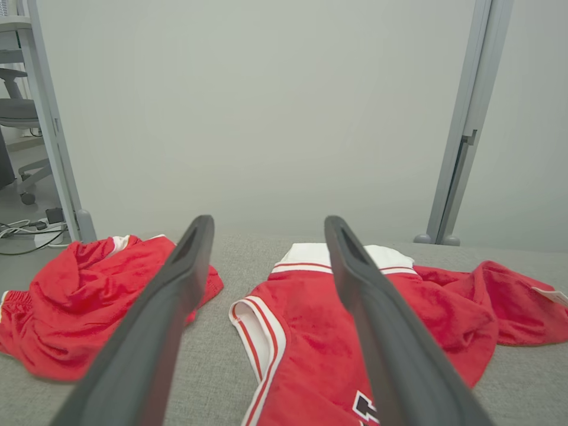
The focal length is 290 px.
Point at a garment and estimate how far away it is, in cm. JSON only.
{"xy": [55, 321], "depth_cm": 25.7}
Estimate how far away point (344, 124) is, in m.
0.652
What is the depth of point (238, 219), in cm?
78.7
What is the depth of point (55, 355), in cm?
23.0
